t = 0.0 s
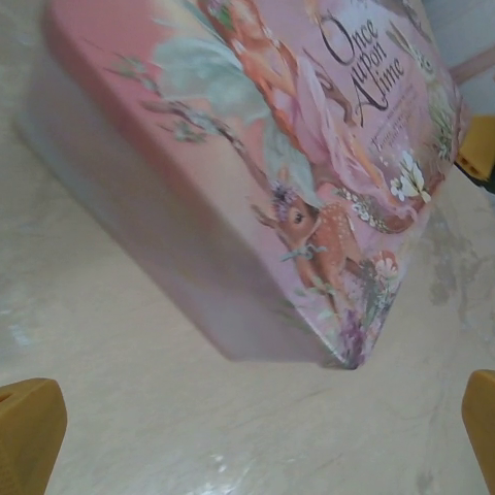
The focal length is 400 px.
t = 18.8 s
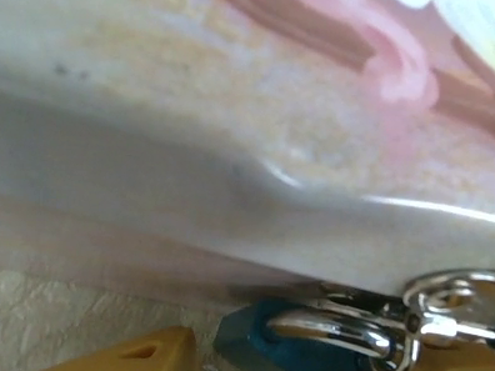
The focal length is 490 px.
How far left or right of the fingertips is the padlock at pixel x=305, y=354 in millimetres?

right: 3 mm

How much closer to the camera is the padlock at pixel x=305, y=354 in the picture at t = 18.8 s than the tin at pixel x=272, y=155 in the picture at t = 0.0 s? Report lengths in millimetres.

80 mm

